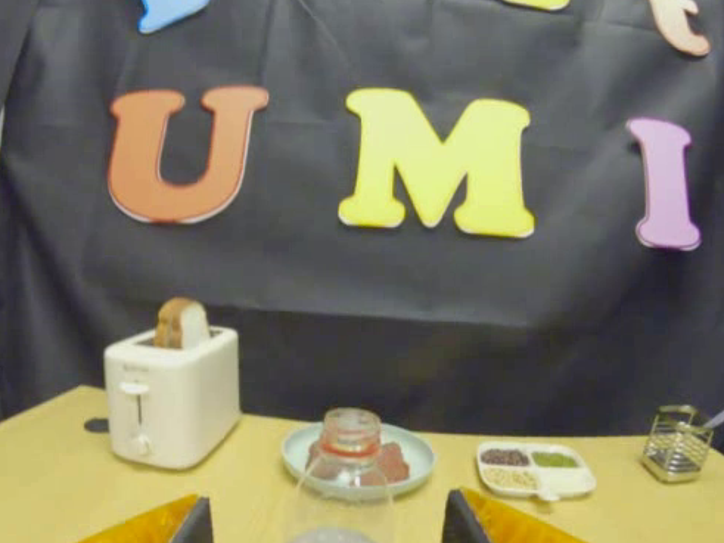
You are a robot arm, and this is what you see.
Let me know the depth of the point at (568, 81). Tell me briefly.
It's 29.2 inches away.
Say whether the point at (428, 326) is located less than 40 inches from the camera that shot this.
yes
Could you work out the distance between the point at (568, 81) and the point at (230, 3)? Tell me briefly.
Looks like 24.7 inches.
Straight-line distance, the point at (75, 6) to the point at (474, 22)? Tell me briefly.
They're about 31.2 inches apart.
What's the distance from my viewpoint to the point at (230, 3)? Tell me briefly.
That's 29.5 inches.
